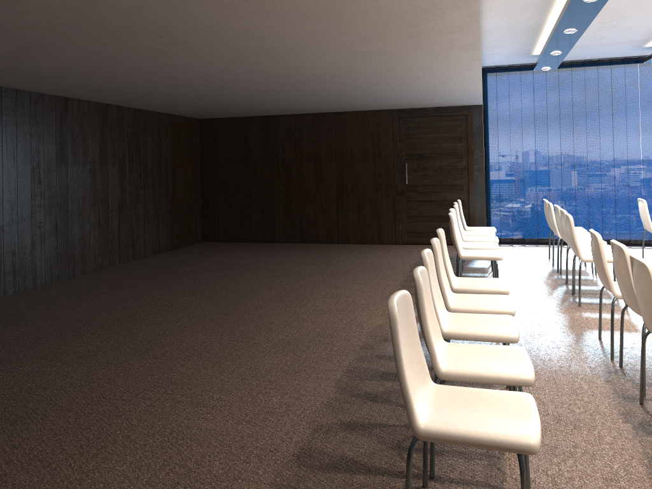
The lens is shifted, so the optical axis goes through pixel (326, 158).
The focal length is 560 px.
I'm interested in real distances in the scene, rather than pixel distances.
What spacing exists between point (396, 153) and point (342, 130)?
110cm

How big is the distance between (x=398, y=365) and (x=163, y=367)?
2563mm

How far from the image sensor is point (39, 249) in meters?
7.07

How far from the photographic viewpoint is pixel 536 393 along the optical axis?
344 centimetres

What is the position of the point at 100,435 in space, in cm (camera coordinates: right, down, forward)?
(-122, 150, 301)

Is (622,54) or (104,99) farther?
(622,54)

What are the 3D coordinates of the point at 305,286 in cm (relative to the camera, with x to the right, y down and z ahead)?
(-24, 154, 672)

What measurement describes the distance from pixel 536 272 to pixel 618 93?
3969 millimetres

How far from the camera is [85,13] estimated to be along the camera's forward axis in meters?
3.64

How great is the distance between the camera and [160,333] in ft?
16.0

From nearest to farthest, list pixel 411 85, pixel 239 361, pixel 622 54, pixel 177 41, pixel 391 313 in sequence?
pixel 391 313, pixel 239 361, pixel 177 41, pixel 411 85, pixel 622 54

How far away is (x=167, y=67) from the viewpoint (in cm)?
561

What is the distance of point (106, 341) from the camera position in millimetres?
4685

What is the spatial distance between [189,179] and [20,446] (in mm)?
7929

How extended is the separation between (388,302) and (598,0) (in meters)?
4.32

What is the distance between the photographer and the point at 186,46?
4.69m

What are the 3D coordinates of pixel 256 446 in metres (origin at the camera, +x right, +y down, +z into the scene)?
(-0.36, 1.47, 2.85)

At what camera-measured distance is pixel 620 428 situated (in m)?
2.96

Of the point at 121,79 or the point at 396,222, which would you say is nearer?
the point at 121,79

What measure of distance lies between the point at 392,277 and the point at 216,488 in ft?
15.9

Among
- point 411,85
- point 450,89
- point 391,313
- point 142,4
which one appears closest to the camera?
point 391,313

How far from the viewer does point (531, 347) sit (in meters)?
4.30

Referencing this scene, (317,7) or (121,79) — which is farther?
(121,79)
